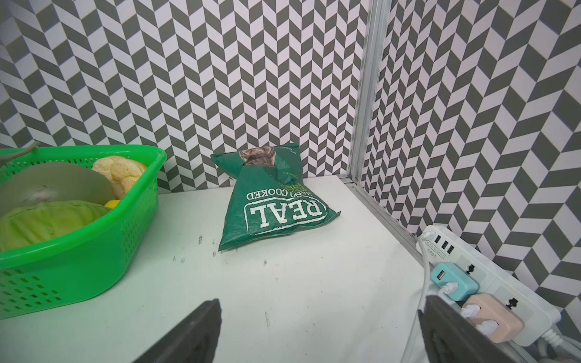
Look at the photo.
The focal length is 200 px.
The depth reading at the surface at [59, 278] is 199 millimetres.
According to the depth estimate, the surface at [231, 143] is 462 millimetres from the camera.
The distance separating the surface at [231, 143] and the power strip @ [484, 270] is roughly 477 millimetres.
